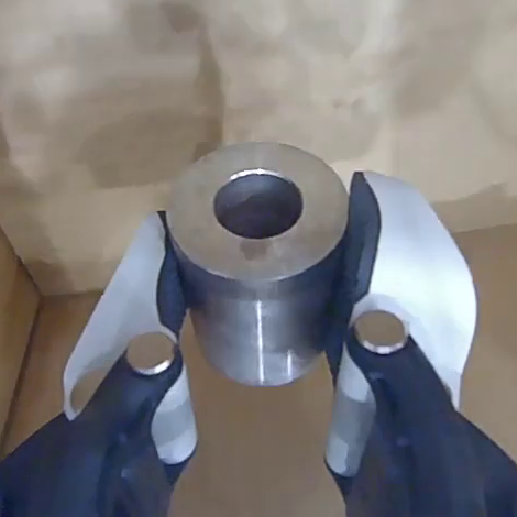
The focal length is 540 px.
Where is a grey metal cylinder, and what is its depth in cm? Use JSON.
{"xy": [255, 216], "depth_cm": 12.1}
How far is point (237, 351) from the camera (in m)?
0.115
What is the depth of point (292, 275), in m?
0.100
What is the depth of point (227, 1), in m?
0.160
